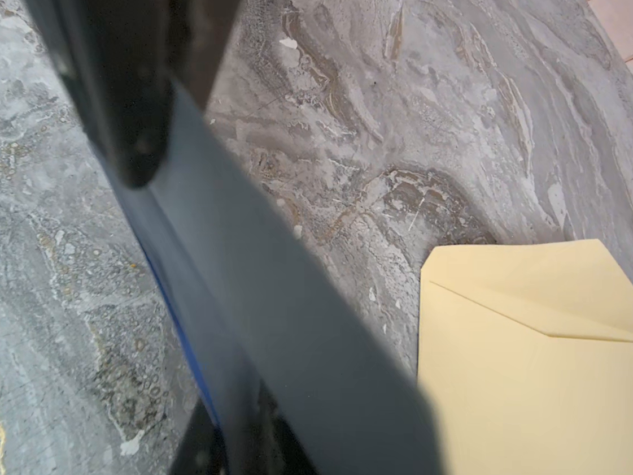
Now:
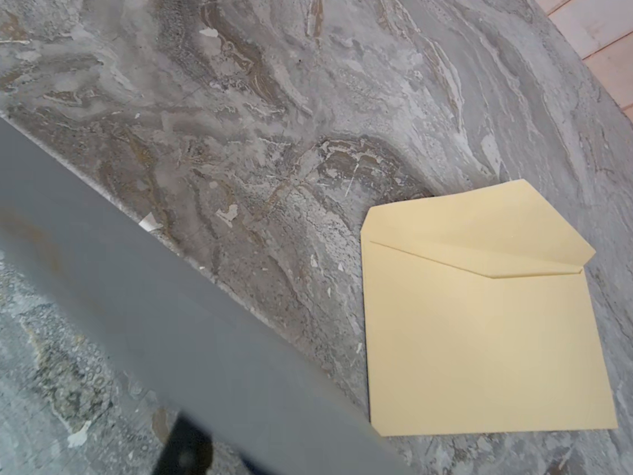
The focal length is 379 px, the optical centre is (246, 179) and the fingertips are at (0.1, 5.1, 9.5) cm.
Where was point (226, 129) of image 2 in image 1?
[298, 146]
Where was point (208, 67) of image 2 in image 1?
[285, 78]
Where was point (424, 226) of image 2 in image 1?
[487, 273]
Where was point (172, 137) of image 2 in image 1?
[244, 147]
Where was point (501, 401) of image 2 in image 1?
[547, 467]
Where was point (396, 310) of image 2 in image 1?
[449, 356]
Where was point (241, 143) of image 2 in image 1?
[311, 162]
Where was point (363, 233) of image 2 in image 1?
[423, 271]
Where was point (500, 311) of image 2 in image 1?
[554, 372]
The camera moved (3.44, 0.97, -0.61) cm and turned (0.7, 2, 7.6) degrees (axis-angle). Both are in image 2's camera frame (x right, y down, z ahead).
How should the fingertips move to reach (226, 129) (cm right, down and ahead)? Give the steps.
Same point in image 1: (298, 146)
Lens distortion: small
Without the rotation = (298, 146) rotated by (-0.7, -2, -7.6) degrees = (280, 145)
Parallax in x = 280 - 226 = 54 px
Pixels from centre = 280 - 246 = 34 px
Depth = (focal length * move right - pixels from centre * move ahead) / parallax = (379 * 3.44 - 34 * (-0.61)) / 54 = (1303.76 - (-20.74)) / 54 = 1324.5 / 54 = 24.5 cm
Right of the camera ≈ -1.3 cm
Down from the camera ≈ -3.0 cm
Offset = (right, down, depth) - fingertips = (-1.3, -3.0, 24.5) - (0.1, 5.1, 9.5) = (-1.4, -8.1, 15.0) cm
Would closing now pinch that exact spot? no
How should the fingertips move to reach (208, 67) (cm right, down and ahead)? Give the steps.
Same point in image 1: (285, 78)
Lens distortion: small
Without the rotation = (285, 78) rotated by (-0.7, -2, -7.6) degrees = (258, 80)
Parallax in x = 258 - 208 = 50 px
Pixels from centre = 258 - 246 = 12 px
Depth = (focal length * move right - pixels from centre * move ahead) / parallax = (379 * 3.44 - 12 * (-0.61)) / 50 = (1303.76 - (-7.32)) / 50 = 1311.08 / 50 = 26.2 cm
Right of the camera ≈ -2.6 cm
Down from the camera ≈ -7.3 cm
Offset = (right, down, depth) - fingertips = (-2.6, -7.3, 26.2) - (0.1, 5.1, 9.5) = (-2.7, -12.4, 16.7) cm
Would closing now pinch that exact spot? no
